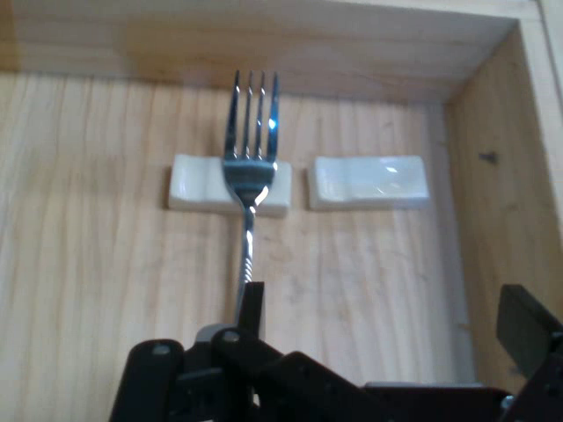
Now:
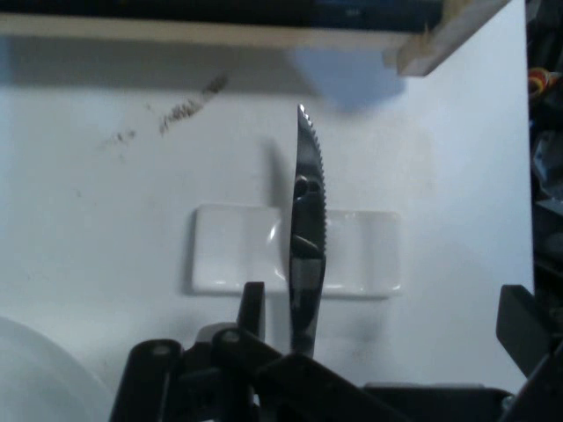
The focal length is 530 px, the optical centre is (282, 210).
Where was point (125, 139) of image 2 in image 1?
out of view
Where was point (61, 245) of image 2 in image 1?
out of view
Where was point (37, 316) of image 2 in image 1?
out of view
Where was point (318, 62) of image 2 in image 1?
out of view
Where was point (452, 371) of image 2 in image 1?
out of view
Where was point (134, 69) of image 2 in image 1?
out of view
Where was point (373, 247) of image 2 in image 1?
out of view
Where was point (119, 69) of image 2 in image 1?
out of view
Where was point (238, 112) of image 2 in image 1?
out of view
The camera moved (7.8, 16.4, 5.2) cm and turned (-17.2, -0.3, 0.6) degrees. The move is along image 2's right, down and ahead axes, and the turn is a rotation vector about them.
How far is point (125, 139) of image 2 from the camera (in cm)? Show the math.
Same point in image 1: out of view, so can't triangulate
Depth ~ 25.6 cm
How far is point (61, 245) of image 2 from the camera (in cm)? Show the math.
Same point in image 1: out of view, so can't triangulate
Depth ~ 24.7 cm
